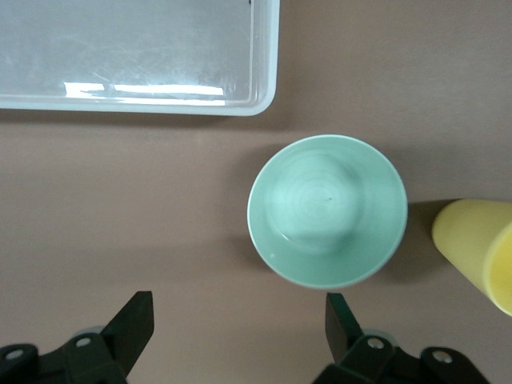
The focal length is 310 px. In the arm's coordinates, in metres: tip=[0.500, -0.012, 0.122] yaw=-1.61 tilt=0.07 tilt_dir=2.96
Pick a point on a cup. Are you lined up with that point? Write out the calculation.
Cup: at (481, 248)
Going straight down, the gripper lands at: (248, 241)
Offset right in the image ≈ 0.163 m
Offset up in the image ≈ 0.015 m, ignoring height (the point only appears below the landing spot because of the viewpoint)
Image right, in the arm's axes = (cos(yaw), sin(yaw)) = (cos(-1.61), sin(-1.61)) = (-0.039, -0.999)
Image up, in the arm's axes = (-sin(yaw), cos(yaw)) = (0.999, -0.039)
Move = offset right × image right + offset up × image up = 0.163 × (-0.039, -0.999) + 0.015 × (0.999, -0.039) = (0.009, -0.163) m
Goal = tip + move = (0.500, -0.012) + (0.009, -0.163) = (0.509, -0.175) m
Length of the move = √(0.009² + (-0.163)²) = 0.163 m
Lined up (within 0.02 m)? 0.163 ≥ 0.02, so no
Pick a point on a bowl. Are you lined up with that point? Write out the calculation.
Bowl: at (326, 210)
Going straight down, the gripper lands at: (248, 241)
Offset right in the image ≈ 0.071 m
Offset up in the image ≈ 0.029 m
Image right, in the arm's axes = (cos(yaw), sin(yaw)) = (cos(-1.61), sin(-1.61)) = (-0.039, -0.999)
Image up, in the arm's axes = (-sin(yaw), cos(yaw)) = (0.999, -0.039)
Move = offset right × image right + offset up × image up = 0.071 × (-0.039, -0.999) + 0.029 × (0.999, -0.039) = (0.026, -0.072) m
Goal = tip + move = (0.500, -0.012) + (0.026, -0.072) = (0.526, -0.084) m
Length of the move = √(0.026² + (-0.072)²) = 0.077 m
Lined up (within 0.02 m)? 0.077 ≥ 0.02, so no
